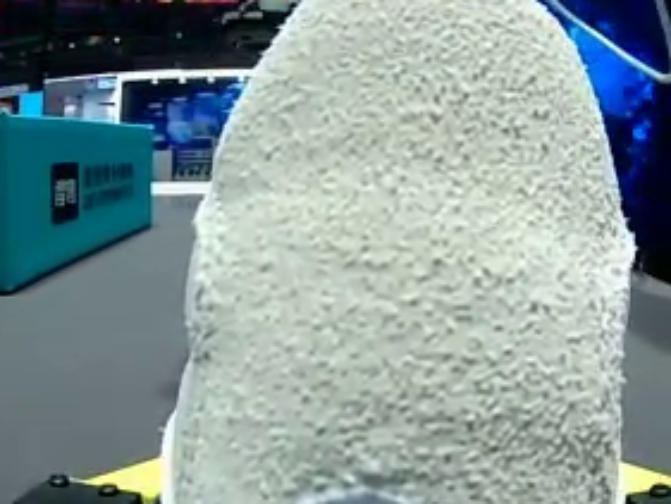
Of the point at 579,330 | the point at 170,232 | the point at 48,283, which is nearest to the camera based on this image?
the point at 579,330

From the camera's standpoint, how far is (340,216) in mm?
61

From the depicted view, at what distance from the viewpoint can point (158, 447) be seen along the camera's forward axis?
17.2 cm

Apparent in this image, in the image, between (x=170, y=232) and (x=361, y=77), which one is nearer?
(x=361, y=77)

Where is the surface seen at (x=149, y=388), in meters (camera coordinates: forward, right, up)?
(0.220, -0.088, -0.062)

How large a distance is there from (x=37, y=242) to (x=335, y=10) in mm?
412

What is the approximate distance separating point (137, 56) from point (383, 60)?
19.988 ft

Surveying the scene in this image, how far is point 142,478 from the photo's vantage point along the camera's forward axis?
9.2cm

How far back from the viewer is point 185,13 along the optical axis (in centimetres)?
525.7

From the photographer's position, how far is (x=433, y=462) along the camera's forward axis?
0.173 feet

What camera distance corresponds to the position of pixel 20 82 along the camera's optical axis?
16.246ft

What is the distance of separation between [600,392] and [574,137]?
0.115ft

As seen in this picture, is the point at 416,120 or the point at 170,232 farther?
the point at 170,232

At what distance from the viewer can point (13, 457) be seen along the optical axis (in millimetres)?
150

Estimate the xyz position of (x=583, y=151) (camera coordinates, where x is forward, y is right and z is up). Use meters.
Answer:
(0.063, 0.034, 0.014)

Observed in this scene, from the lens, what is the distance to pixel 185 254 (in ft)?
1.704

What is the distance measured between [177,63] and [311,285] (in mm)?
6002

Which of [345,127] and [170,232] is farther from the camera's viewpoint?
[170,232]

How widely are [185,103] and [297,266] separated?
570.7cm

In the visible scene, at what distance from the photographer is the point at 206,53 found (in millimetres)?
5405

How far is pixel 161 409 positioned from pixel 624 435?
196 millimetres

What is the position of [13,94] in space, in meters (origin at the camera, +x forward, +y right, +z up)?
(4.953, -3.912, 1.886)

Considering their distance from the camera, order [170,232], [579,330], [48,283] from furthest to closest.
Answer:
[170,232]
[48,283]
[579,330]
